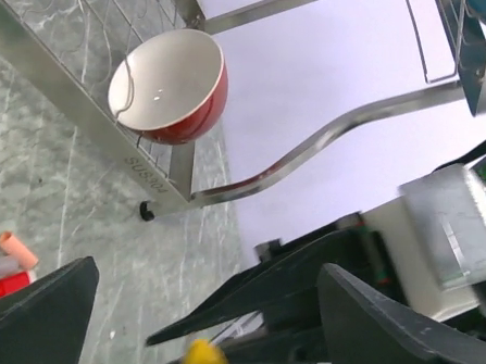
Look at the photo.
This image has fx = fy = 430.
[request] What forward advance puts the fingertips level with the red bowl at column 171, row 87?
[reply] Roughly 28.9 cm ahead of the tips.
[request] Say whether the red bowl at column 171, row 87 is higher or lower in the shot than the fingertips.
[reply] The red bowl at column 171, row 87 is higher in the shot.
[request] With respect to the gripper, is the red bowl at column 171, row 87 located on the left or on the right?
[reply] Left!
